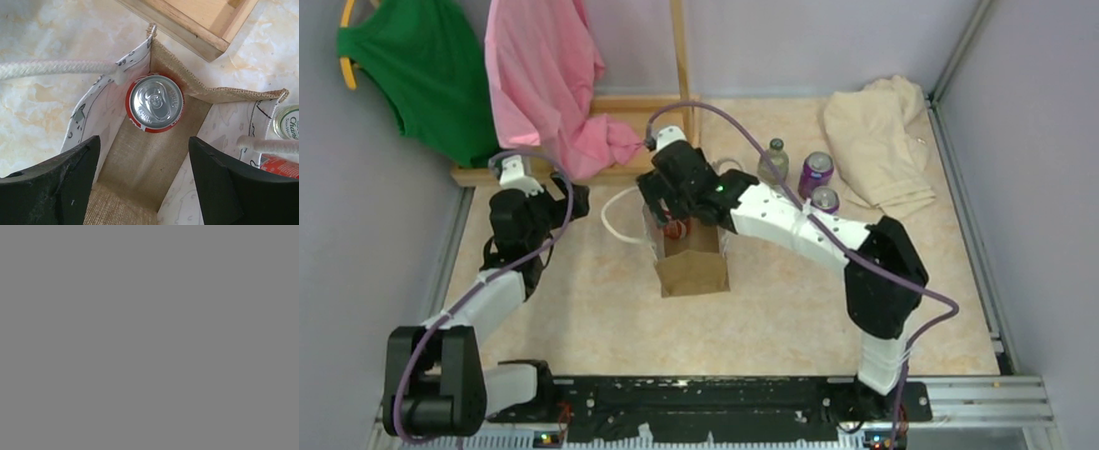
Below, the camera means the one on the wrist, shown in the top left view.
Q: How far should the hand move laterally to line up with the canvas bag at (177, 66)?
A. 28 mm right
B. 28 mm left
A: A
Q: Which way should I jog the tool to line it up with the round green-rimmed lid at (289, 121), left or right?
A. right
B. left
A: A
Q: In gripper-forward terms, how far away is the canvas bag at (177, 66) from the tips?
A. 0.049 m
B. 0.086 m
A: A
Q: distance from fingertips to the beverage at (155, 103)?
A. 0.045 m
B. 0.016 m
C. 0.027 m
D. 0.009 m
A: A
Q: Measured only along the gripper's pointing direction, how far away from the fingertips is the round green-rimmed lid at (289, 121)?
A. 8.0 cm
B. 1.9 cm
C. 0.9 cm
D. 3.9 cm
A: A
